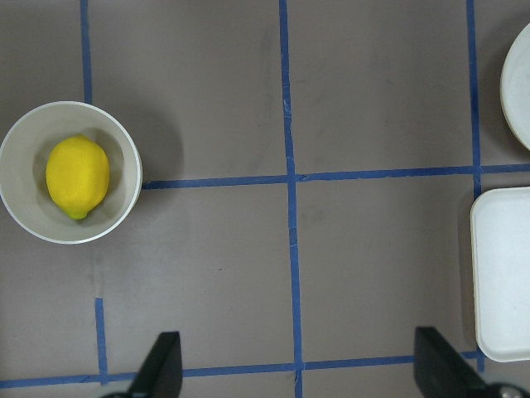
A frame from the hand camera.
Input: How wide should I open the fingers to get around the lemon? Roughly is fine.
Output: The breadth of the lemon is about 8 cm.
